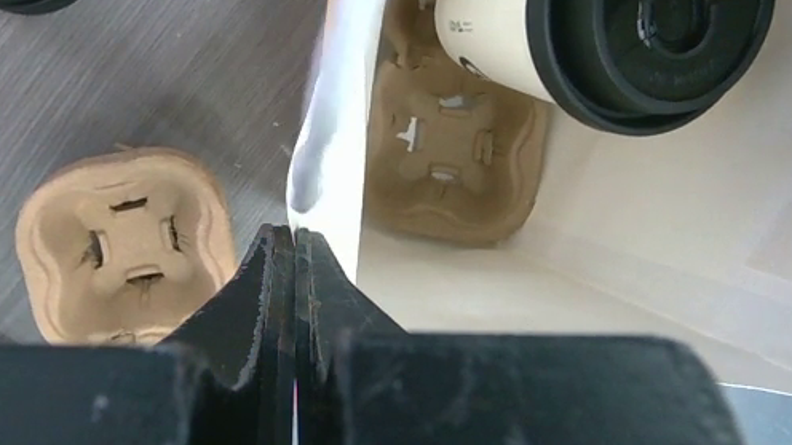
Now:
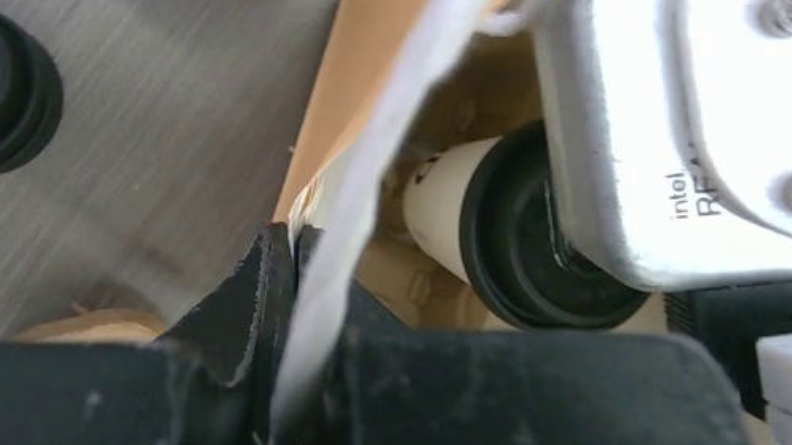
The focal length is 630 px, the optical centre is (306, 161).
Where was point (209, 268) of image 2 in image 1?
[249, 121]
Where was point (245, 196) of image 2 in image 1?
[286, 51]
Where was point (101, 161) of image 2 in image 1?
[144, 6]
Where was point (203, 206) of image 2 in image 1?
[244, 58]
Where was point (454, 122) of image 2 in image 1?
out of view
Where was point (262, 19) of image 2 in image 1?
out of view
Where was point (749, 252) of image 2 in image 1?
out of view
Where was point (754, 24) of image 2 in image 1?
out of view
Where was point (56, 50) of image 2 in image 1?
out of view
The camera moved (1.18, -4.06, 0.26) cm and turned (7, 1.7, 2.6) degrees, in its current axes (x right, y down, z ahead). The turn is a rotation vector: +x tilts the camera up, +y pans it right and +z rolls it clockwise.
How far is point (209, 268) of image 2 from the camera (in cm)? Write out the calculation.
In image 1: (249, 121)
Lens distortion: small
Corrected for the turn = (249, 121) rotated by (-7, -1.7, -2.6) degrees = (230, 201)
Disparity in y = 201 - 268 = -67 px
Pixels from centre = 201 - 161 = 40 px
Depth = (focal length · move down - pixels from centre · move ahead) / disparity = (630 · (-4.06) - 40 · 0.26) / (-67) = (-2557.8 - 10.4) / (-67) = -2568.2 / (-67) = 38.3 cm
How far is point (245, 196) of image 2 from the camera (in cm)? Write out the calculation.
In image 1: (286, 51)
Lens distortion: small
Corrected for the turn = (286, 51) rotated by (-7, -1.7, -2.6) degrees = (264, 130)
Disparity in y = 130 - 196 = -66 px
Pixels from centre = 130 - 161 = -31 px
Depth = (focal length · move down - pixels from centre · move ahead) / disparity = (630 · (-4.06) - (-31) · 0.26) / (-66) = (-2557.8 - (-8.06)) / (-66) = -2549.74 / (-66) = 38.6 cm
